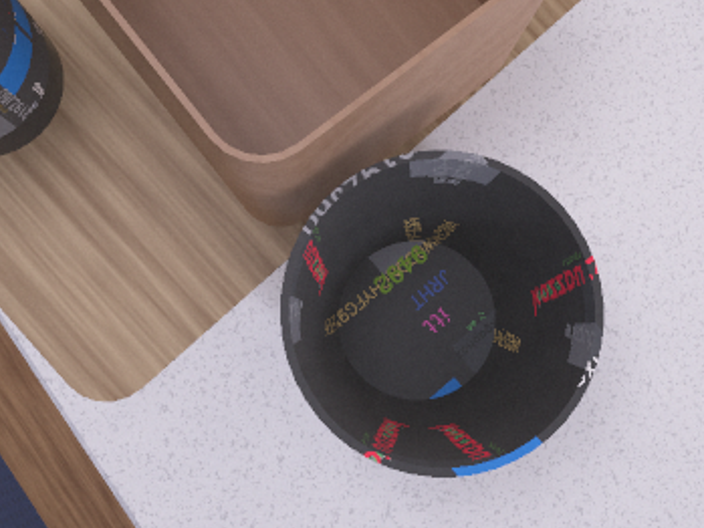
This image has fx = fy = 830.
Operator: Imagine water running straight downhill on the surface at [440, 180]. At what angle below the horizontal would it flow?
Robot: Around 78 degrees.
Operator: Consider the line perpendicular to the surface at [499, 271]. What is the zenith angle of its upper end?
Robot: Around 76 degrees.
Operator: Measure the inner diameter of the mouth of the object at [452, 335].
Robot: Around 7.7 centimeters.
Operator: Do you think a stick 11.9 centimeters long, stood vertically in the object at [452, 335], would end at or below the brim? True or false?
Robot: False.
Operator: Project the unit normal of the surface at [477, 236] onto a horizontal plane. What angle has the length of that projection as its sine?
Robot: Around 77 degrees.
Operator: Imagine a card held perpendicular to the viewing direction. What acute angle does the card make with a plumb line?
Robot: Around 83 degrees.
